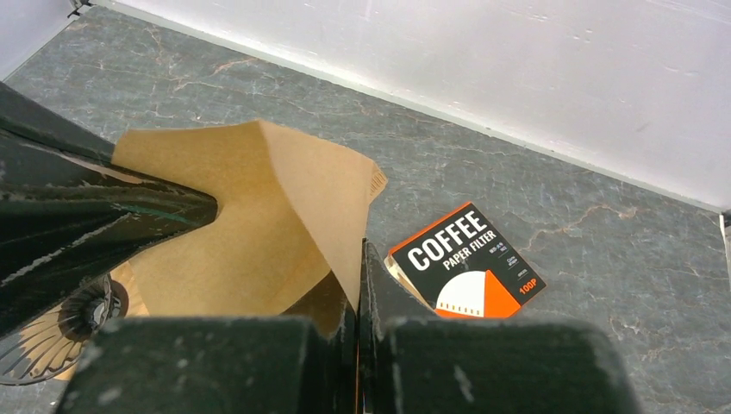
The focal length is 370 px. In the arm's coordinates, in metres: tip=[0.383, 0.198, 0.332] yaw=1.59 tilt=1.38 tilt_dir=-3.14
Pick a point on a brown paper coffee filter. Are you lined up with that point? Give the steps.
Brown paper coffee filter: pixel (288, 181)
Going straight down, the gripper lands at: (342, 354)
Gap right in the picture ≈ -0.023 m
Gap up in the picture ≈ -0.001 m
Picture right, in the arm's axes = (cos(yaw), sin(yaw)) = (cos(1.59), sin(1.59)) = (-0.019, 1.000)
Picture up, in the arm's axes = (-sin(yaw), cos(yaw)) = (-1.000, -0.019)
Move = gap right × picture right + gap up × picture up = -0.023 × (-0.019, 1.000) + (-0.001) × (-1.000, -0.019) = (0.001, -0.023) m
New position = tip + move = (0.383, 0.198) + (0.001, -0.023) = (0.384, 0.175) m
Length of the move = √(0.001² + (-0.023)²) = 0.023 m
Lined up (within 0.02 m)? 0.023 ≥ 0.02, so no
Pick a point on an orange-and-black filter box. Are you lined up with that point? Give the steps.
Orange-and-black filter box: pixel (458, 262)
Going straight down, the gripper lands at: (342, 354)
Gap right in the picture ≈ 0.130 m
Gap up in the picture ≈ 0.093 m
Picture right, in the arm's axes = (cos(yaw), sin(yaw)) = (cos(1.59), sin(1.59)) = (-0.019, 1.000)
Picture up, in the arm's axes = (-sin(yaw), cos(yaw)) = (-1.000, -0.019)
Move = gap right × picture right + gap up × picture up = 0.130 × (-0.019, 1.000) + 0.093 × (-1.000, -0.019) = (-0.095, 0.128) m
New position = tip + move = (0.383, 0.198) + (-0.095, 0.128) = (0.288, 0.326) m
Length of the move = √((-0.095)² + 0.128²) = 0.159 m
Lined up (within 0.02 m)? 0.159 ≥ 0.02, so no
